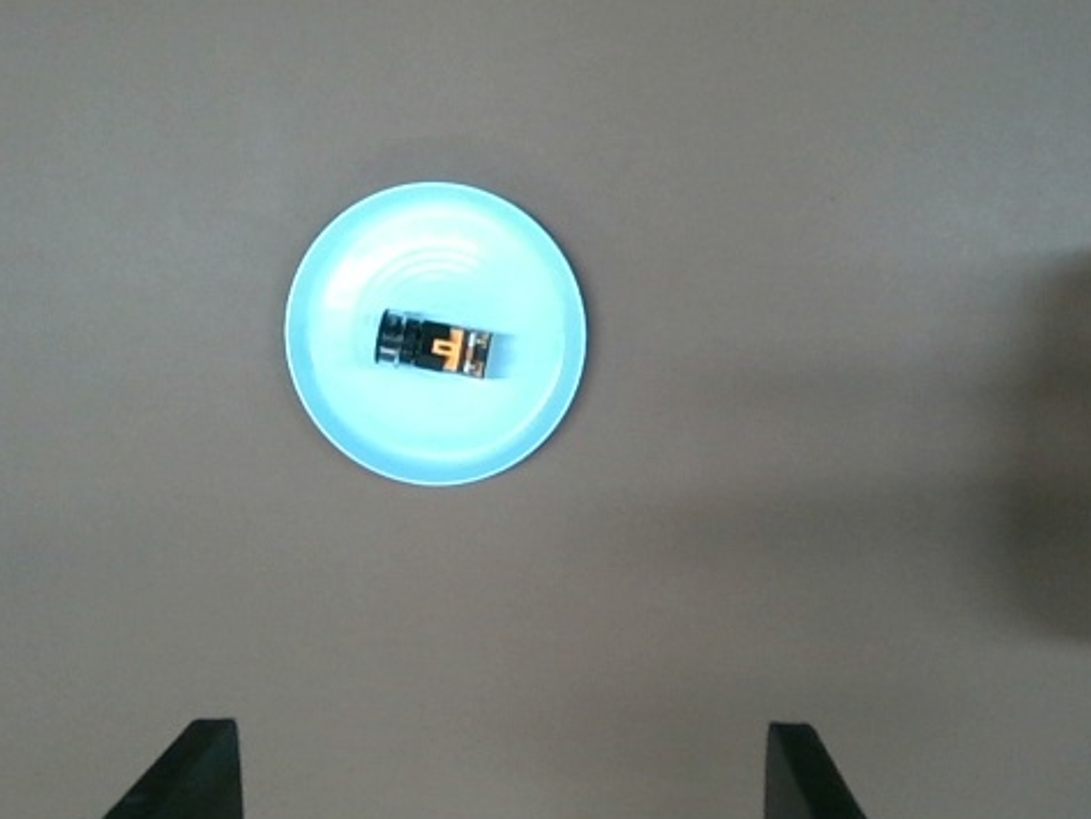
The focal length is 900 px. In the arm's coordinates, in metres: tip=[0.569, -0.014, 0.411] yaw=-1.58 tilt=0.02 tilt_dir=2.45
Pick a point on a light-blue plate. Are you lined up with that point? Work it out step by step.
Light-blue plate: pixel (446, 252)
Going straight down, the gripper lands at: (552, 464)
Gap right in the picture: about -0.063 m
Gap up in the picture: about 0.134 m
Picture right, in the arm's axes = (cos(yaw), sin(yaw)) = (cos(-1.58), sin(-1.58)) = (-0.009, -1.000)
Picture up, in the arm's axes = (-sin(yaw), cos(yaw)) = (1.000, -0.009)
Move = gap right * picture right + gap up * picture up = -0.063 * (-0.009, -1.000) + 0.134 * (1.000, -0.009) = (0.135, 0.062) m
New position = tip + move = (0.569, -0.014) + (0.135, 0.062) = (0.704, 0.048) m
Distance to move = sqrt(0.135^2 + 0.062^2) = 0.149 m
Lined up (within 0.02 m)? 0.149 >= 0.02, so no
